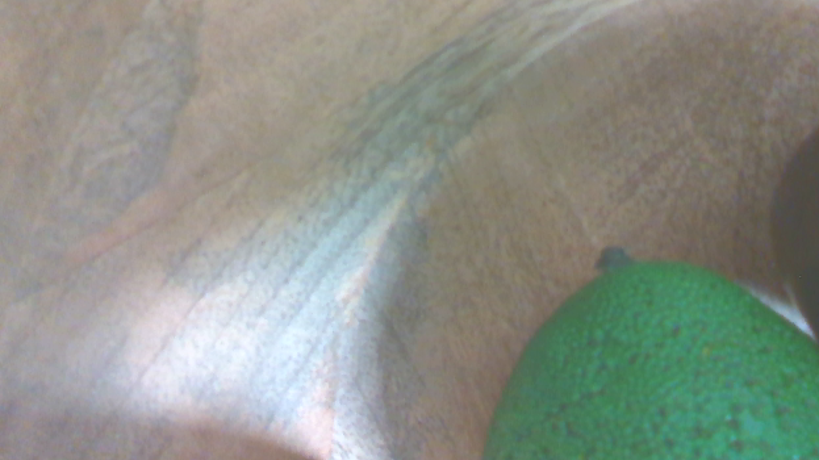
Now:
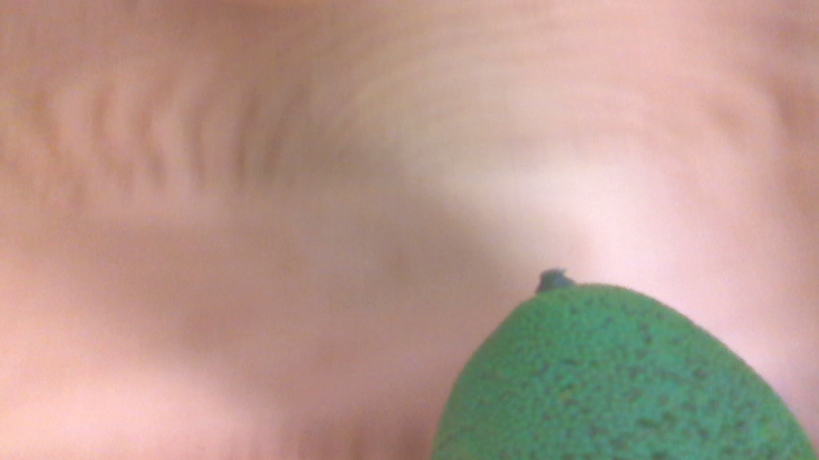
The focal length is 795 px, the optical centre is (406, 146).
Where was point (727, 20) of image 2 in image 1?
out of view
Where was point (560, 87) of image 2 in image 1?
out of view
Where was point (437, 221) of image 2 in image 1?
out of view
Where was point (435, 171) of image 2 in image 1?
out of view
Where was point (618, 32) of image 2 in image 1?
out of view
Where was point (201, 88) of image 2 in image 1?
out of view
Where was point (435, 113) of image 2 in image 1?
out of view
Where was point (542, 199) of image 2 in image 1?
out of view
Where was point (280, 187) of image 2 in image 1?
out of view
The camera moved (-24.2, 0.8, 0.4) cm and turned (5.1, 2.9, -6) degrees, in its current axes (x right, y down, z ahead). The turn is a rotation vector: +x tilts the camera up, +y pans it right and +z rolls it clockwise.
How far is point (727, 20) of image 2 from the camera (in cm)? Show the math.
Same point in image 1: out of view, so can't triangulate
Depth by eye ≈ 18.2 cm
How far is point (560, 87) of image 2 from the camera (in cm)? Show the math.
Same point in image 1: out of view, so can't triangulate
Depth by eye ≈ 17.9 cm
